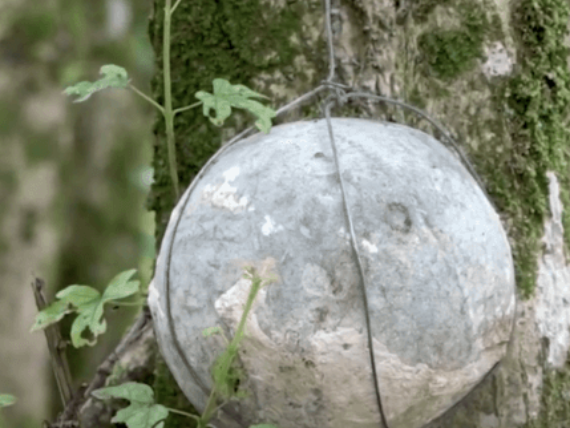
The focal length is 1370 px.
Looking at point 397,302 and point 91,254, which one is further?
point 91,254

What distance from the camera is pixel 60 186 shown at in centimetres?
564

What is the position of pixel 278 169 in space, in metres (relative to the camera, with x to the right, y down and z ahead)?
(-0.01, -0.06, 1.73)

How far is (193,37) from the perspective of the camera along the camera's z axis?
7.37 ft

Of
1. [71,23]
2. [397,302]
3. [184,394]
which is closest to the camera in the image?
[397,302]

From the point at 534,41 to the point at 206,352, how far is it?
2.68 ft

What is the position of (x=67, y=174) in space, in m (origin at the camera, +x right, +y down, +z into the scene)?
(-0.92, -0.17, 5.80)

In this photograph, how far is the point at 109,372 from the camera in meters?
2.25

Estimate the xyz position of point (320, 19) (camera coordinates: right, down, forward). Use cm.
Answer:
(6, -31, 219)

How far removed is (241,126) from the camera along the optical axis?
222cm

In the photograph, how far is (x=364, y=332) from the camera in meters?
1.64

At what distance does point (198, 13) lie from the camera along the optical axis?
7.34 ft

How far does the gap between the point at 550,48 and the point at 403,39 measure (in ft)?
0.78

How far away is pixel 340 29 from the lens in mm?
2189

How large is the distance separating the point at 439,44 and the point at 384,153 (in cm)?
48

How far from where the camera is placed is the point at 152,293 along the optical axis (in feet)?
6.06

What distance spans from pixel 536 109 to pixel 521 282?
28 cm

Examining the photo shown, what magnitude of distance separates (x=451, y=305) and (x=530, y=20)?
679 mm

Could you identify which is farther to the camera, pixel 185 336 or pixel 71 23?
pixel 71 23

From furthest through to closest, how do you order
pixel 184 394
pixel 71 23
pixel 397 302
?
pixel 71 23, pixel 184 394, pixel 397 302

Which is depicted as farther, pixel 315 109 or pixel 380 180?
pixel 315 109

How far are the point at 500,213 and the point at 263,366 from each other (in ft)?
2.11

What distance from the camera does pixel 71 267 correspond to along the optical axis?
5.87 meters
